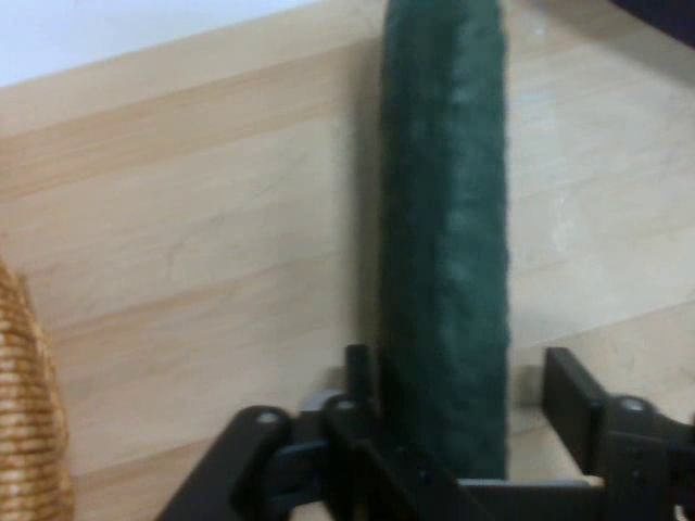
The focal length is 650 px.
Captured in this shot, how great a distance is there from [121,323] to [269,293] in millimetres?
48

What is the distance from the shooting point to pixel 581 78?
22.5 cm

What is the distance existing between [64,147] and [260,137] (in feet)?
0.214

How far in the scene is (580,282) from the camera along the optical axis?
21.1 centimetres

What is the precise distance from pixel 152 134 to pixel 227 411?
3.78 inches

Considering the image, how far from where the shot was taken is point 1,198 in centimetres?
21.7

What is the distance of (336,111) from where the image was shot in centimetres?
22.2

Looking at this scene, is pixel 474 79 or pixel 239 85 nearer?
pixel 474 79

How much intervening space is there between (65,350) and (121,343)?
0.017 metres

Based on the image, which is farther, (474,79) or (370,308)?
(370,308)

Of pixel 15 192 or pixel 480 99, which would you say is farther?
pixel 15 192

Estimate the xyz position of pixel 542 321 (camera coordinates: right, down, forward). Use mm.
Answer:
(62, 20, 209)

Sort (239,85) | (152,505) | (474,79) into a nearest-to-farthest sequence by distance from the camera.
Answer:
(474,79) → (152,505) → (239,85)

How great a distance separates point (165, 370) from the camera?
206mm

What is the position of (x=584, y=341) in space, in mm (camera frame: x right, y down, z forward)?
(74, 26, 208)

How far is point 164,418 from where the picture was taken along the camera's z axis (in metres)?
0.203

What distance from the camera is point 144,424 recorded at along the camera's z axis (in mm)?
202

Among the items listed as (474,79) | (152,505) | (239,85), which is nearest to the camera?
(474,79)

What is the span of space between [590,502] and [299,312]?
118 mm

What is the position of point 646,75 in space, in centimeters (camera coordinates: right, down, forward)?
(10.1, -6.3, 22.5)

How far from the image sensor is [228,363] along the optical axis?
20.6cm

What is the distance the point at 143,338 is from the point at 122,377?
1.3 cm

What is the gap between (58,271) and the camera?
0.211 m
